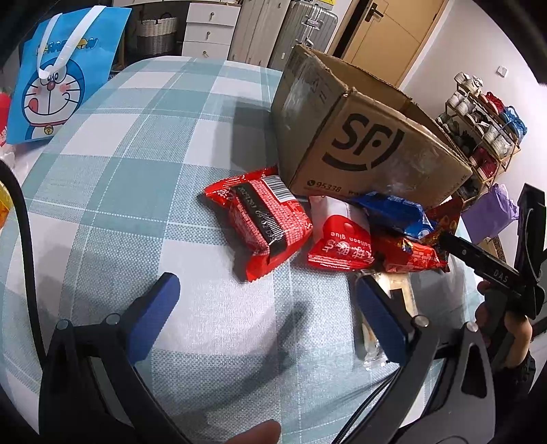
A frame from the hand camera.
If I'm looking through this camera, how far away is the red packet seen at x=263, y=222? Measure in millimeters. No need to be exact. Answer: About 155 mm.
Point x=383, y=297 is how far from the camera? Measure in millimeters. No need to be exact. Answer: About 84 mm.
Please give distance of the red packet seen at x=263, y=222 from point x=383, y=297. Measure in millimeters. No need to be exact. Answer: About 99 mm.
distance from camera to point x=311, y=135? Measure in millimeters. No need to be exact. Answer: About 163 mm.
